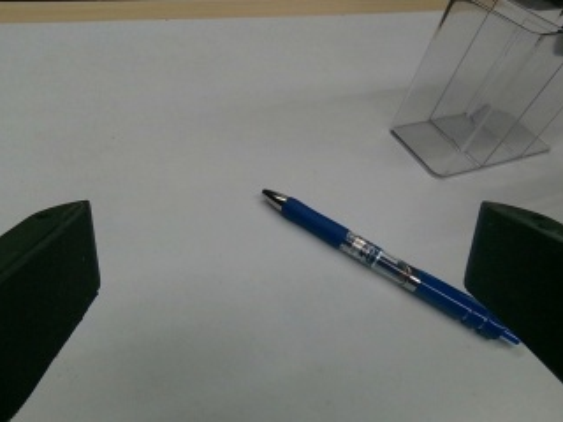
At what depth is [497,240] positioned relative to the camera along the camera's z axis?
88mm

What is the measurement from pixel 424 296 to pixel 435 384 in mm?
42

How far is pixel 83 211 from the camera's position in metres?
0.080

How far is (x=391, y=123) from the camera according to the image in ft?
0.988

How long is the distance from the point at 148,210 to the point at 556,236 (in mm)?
183

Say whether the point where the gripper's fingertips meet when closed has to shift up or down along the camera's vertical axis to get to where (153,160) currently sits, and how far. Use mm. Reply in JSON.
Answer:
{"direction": "up", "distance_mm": 39}

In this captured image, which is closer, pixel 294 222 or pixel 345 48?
pixel 294 222

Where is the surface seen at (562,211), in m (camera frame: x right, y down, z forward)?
(0.191, 0.001, 0.272)

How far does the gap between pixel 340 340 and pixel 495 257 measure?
10.6 centimetres

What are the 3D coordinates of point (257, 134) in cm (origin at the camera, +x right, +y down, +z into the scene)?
(-1.7, -5.4, 26.9)

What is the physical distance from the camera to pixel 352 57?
37.1 centimetres

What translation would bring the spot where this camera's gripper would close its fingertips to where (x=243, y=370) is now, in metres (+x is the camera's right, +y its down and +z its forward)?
(-0.019, 0.061, 0.049)

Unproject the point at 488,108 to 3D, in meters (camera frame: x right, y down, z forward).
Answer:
(0.125, -0.062, 0.238)

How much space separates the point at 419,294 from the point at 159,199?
0.149 meters

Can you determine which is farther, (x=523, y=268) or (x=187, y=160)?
(x=187, y=160)

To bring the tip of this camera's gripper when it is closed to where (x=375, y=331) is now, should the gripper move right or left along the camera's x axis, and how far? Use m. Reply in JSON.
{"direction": "right", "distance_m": 0.043}

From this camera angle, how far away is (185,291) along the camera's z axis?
7.13 inches

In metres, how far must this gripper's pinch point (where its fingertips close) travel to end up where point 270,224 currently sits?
0.104

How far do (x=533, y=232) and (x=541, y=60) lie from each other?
0.188 metres

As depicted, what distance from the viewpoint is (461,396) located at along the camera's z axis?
174 mm

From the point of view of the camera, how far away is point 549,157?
31.5cm

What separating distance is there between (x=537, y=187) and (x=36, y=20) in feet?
1.514

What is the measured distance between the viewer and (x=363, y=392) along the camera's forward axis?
0.166 m

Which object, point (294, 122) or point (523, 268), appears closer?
point (523, 268)

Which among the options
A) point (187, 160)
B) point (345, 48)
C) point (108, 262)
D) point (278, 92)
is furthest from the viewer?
point (345, 48)

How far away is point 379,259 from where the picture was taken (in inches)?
8.04

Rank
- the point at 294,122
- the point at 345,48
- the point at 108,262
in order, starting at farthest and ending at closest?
the point at 345,48 → the point at 294,122 → the point at 108,262
